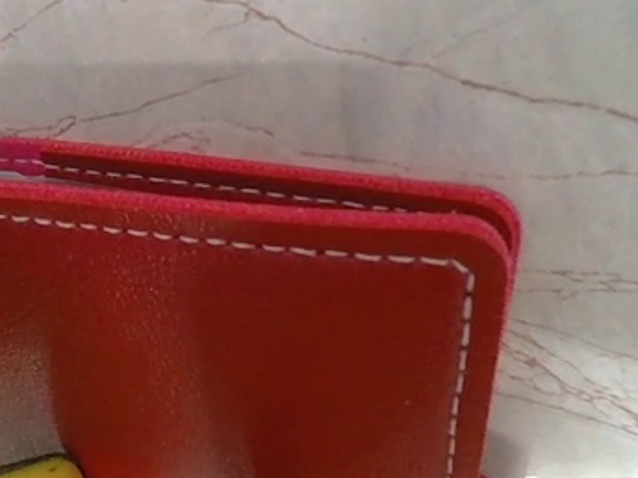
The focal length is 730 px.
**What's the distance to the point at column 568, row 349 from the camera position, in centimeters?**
8.8 centimeters.

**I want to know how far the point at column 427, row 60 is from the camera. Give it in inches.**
3.0 inches.

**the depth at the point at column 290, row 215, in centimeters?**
7.1 centimeters.

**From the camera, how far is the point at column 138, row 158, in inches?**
3.4 inches.

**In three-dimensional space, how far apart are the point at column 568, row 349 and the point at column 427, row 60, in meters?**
0.037 meters.

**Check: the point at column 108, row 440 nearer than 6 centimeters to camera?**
No.

